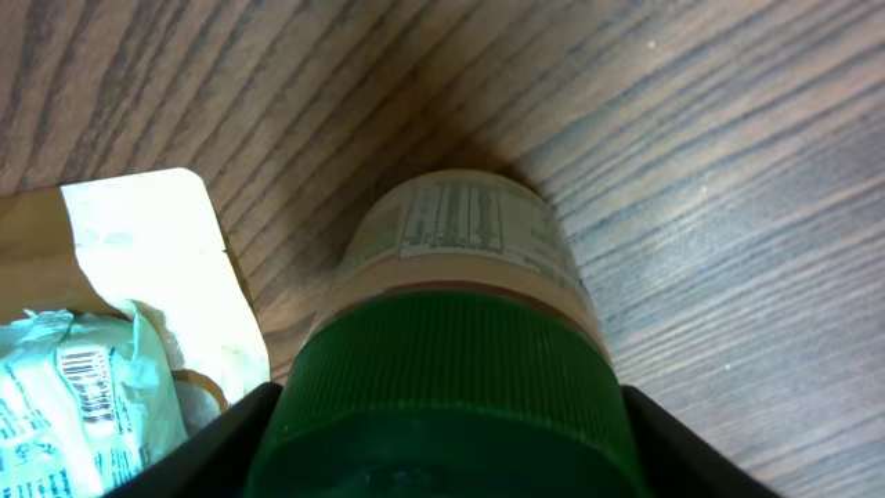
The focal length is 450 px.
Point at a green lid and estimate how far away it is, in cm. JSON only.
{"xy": [450, 400], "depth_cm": 5.9}
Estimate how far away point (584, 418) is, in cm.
6.3
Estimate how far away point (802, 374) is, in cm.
15.7
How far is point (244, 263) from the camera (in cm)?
15.0
